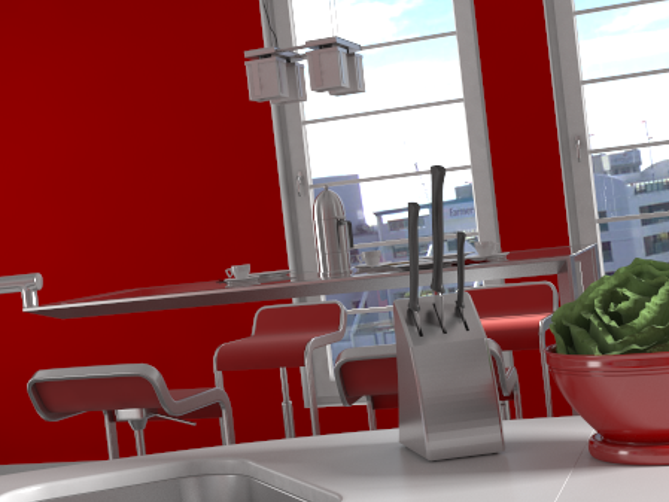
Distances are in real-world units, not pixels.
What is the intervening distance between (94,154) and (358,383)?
12.0ft

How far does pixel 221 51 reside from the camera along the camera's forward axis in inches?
251

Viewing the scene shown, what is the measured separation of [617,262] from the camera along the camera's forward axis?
6.05 metres

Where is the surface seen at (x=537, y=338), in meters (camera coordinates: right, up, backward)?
(0.70, -0.31, -4.72)

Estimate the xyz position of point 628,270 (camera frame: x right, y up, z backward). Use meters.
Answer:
(0.32, -0.02, -1.48)

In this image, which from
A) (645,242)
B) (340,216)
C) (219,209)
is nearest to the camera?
(340,216)

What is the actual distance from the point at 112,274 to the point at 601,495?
5.50 metres

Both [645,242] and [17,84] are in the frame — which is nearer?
[645,242]

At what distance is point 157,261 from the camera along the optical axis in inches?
257

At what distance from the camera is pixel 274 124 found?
635 centimetres

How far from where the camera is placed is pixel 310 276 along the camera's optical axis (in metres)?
4.24

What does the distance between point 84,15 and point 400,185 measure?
5.94 ft

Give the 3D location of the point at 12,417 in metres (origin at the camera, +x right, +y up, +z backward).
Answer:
(-1.68, -0.88, -6.79)

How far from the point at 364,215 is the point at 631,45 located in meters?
1.41

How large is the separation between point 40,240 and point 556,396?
8.75 ft

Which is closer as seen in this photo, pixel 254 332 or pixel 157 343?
pixel 254 332

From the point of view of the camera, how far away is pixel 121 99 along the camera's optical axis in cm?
653

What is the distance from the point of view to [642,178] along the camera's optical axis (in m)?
6.00

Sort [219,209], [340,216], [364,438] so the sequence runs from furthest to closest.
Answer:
[219,209], [340,216], [364,438]

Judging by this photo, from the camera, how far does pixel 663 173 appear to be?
598 centimetres

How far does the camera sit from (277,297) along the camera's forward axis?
398 centimetres

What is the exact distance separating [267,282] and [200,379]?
8.06 feet
